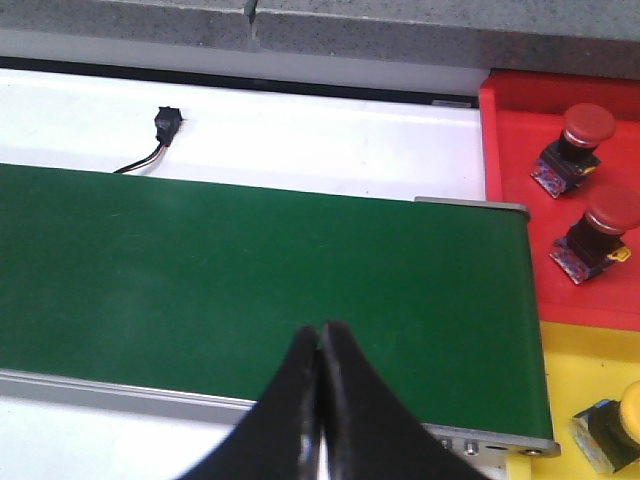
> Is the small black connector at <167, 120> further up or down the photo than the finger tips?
In the photo, the small black connector at <167, 120> appears further up.
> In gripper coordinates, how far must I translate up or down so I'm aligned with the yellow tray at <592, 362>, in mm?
The TCP, moving up or down in the gripper's frame to center on the yellow tray at <592, 362>, needs to go 139 millimetres down.
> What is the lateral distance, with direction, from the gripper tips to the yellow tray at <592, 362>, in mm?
The off-center distance of the yellow tray at <592, 362> from the gripper centerline is 188 millimetres right.
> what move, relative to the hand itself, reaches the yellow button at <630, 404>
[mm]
In the tool frame, the yellow button at <630, 404> is offset from the fingertips by 162 millimetres right, 109 millimetres down and 117 millimetres forward.
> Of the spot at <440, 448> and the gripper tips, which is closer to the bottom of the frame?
The spot at <440, 448> is closer to the bottom edge than the gripper tips.
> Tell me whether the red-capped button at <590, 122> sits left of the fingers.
no
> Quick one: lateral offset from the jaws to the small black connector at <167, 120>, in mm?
The side-to-side move that centers the gripper on the small black connector at <167, 120> is 148 millimetres left.
